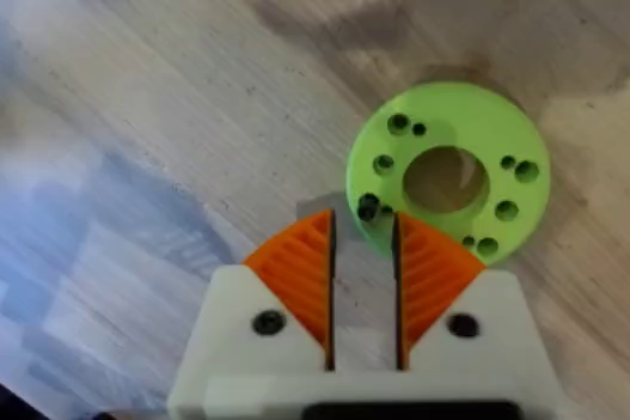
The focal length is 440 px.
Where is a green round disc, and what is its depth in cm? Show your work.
Location: (445, 114)
Edges: (349, 160), (549, 181)
Apparent size = √((549 - 349)² + (181 - 160)²) = 201 px
True size ≈ 8.6 cm
Depth = focal length × true size / apparent size = 440 × 8.6 / 201 = 18.8 cm
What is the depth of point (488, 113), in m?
0.18
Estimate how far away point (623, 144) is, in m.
0.20
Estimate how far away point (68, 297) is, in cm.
26.8
